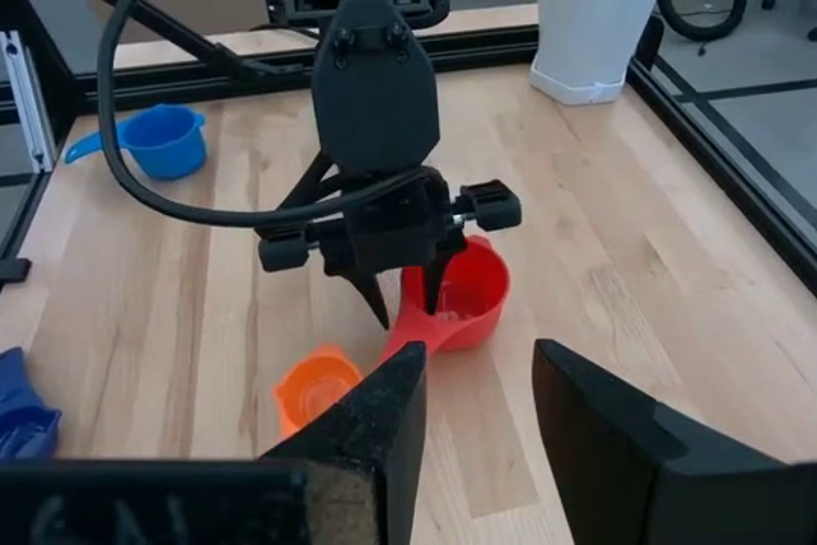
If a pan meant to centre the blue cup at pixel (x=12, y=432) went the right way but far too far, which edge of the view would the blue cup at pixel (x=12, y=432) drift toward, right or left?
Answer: Right
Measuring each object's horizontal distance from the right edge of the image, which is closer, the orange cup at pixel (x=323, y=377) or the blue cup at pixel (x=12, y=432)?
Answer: The orange cup
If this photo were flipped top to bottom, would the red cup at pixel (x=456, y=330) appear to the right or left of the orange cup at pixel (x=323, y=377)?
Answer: Right
